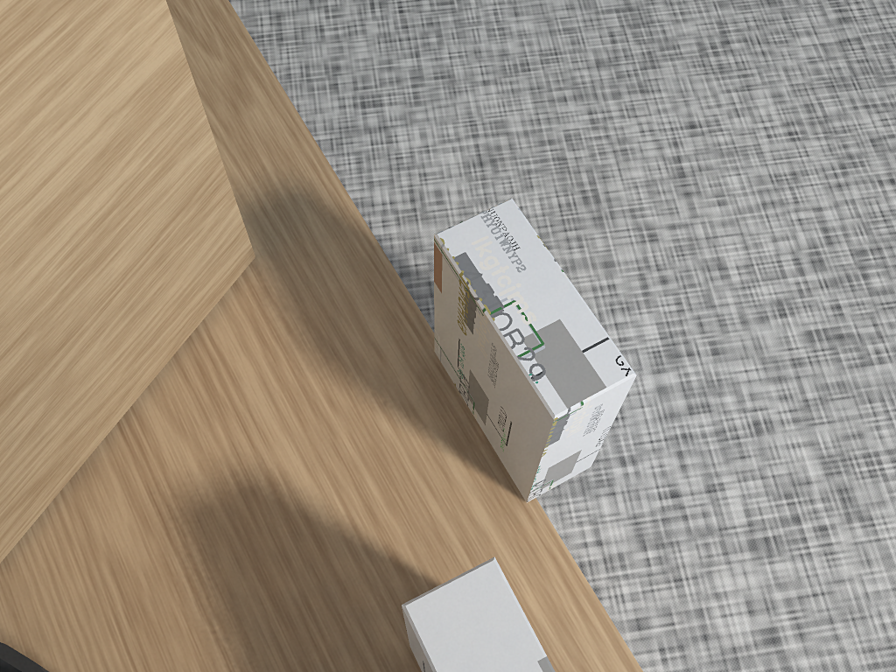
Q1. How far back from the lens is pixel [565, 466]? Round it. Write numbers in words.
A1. thirty-two centimetres

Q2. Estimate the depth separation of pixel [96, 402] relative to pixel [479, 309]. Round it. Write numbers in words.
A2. five centimetres

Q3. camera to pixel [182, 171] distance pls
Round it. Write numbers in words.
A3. thirty centimetres

